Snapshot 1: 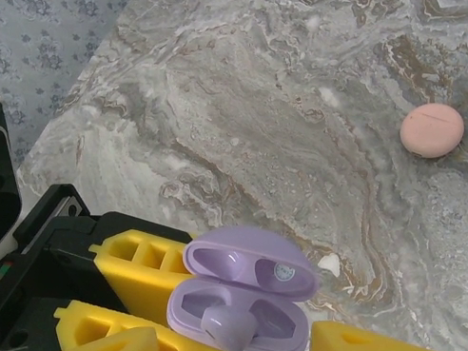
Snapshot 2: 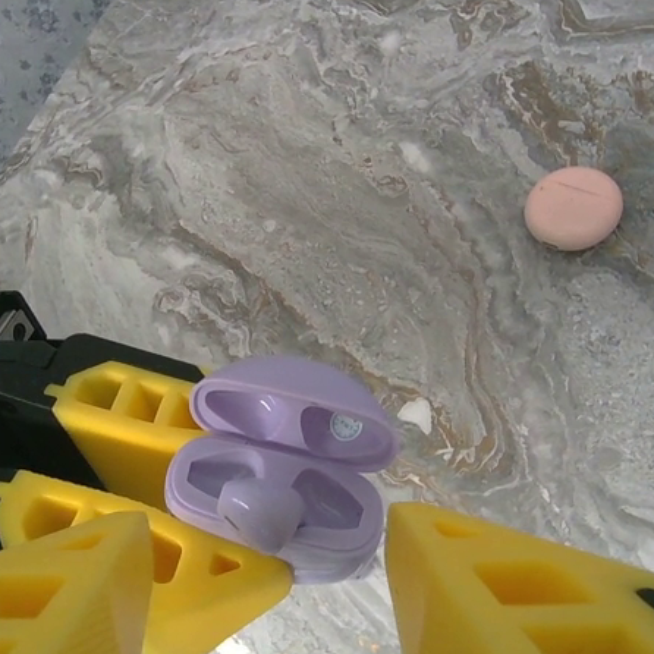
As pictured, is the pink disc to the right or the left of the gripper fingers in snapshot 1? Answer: right
